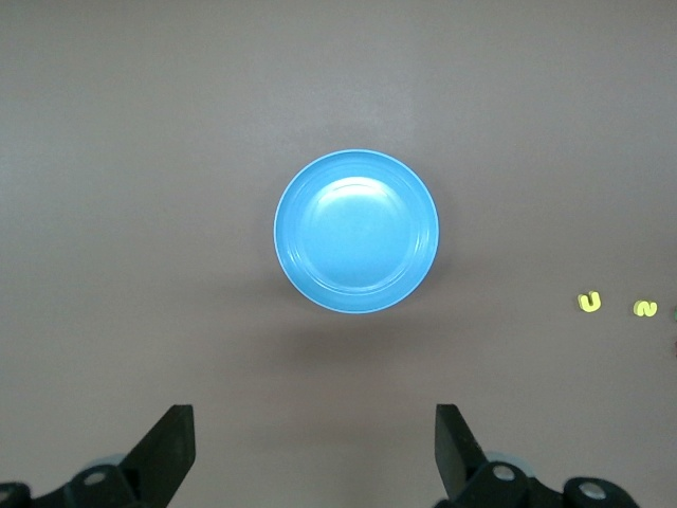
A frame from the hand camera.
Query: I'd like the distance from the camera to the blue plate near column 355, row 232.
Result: Close to 20.1 inches.
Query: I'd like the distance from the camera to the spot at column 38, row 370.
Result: Close to 21.7 inches.
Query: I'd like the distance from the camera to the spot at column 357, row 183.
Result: Close to 19.7 inches.
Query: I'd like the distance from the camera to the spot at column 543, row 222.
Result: Close to 20.0 inches.
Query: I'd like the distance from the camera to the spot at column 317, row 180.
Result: Close to 19.6 inches.
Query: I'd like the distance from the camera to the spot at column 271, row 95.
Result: Close to 19.3 inches.
